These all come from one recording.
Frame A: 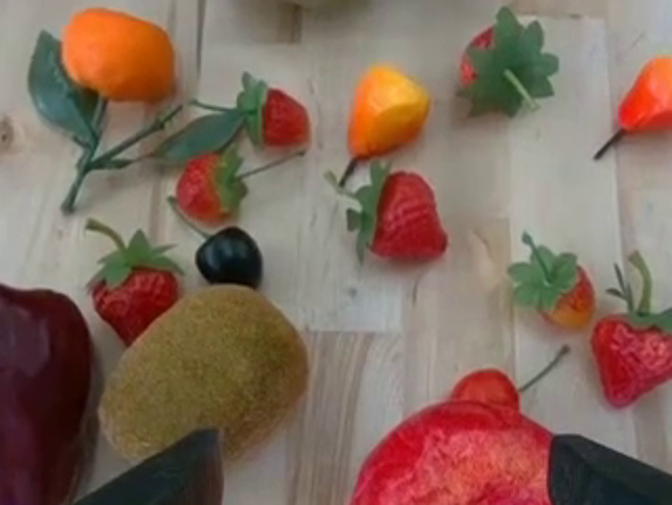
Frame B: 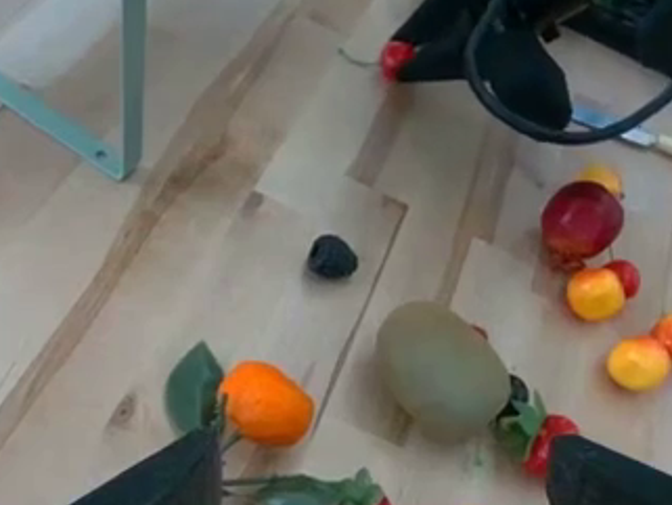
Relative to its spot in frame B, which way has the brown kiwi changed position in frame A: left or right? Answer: left
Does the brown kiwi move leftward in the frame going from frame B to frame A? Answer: yes
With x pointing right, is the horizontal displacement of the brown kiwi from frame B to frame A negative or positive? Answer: negative
